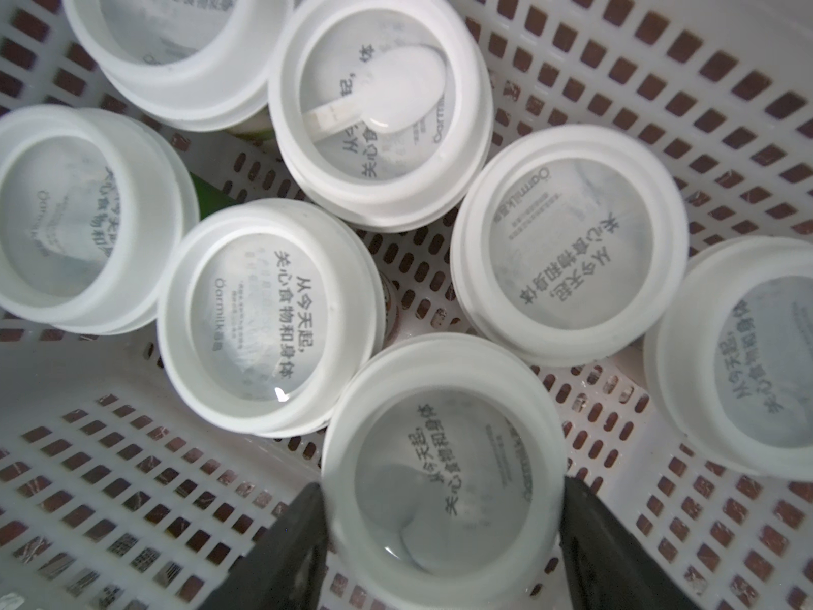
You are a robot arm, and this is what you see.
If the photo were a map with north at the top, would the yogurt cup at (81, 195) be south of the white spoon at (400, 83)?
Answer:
yes
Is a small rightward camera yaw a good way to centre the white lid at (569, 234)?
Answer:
yes
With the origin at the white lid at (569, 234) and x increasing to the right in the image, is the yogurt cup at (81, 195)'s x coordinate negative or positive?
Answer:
negative
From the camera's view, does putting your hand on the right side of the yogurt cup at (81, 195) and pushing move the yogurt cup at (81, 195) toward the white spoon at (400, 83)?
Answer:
no
